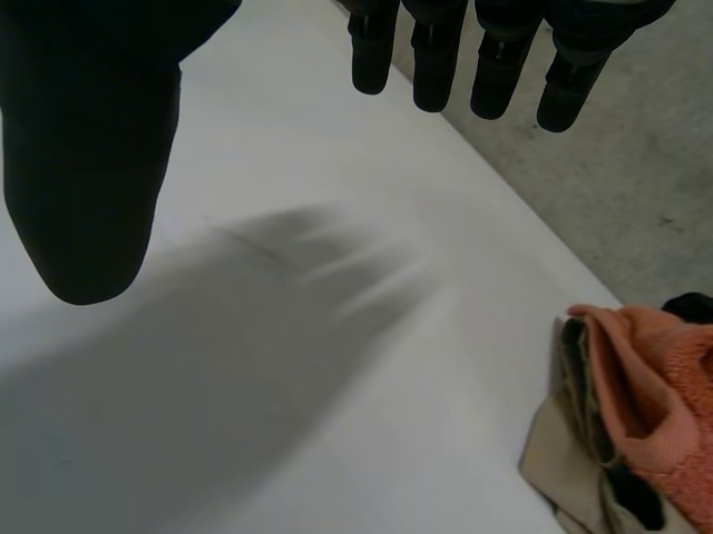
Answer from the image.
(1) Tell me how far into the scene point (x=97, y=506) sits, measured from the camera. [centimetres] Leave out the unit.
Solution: 10.7
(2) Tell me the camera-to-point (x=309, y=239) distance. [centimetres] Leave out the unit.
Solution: 23.5
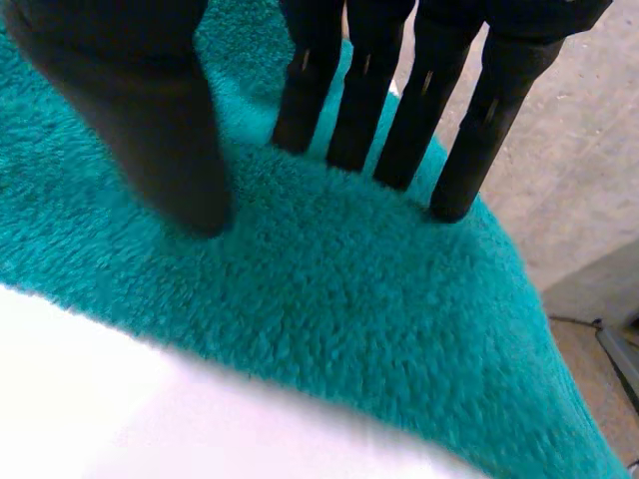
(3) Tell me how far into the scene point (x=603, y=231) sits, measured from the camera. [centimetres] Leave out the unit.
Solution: 93.9
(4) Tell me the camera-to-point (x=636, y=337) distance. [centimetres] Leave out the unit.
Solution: 122.0
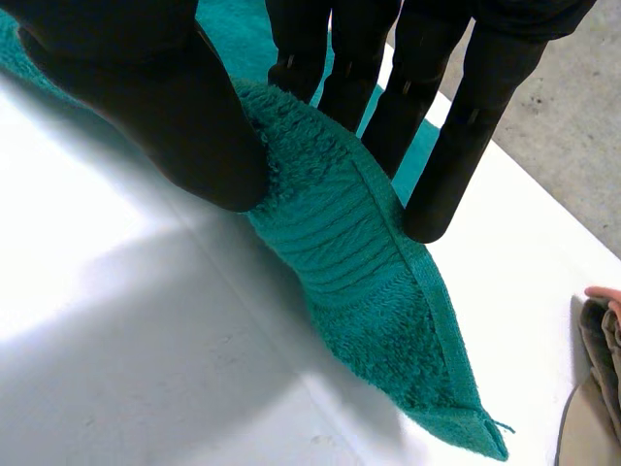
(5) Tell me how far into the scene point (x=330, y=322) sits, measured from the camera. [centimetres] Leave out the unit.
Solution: 14.2
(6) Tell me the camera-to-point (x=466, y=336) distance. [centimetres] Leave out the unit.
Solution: 22.2
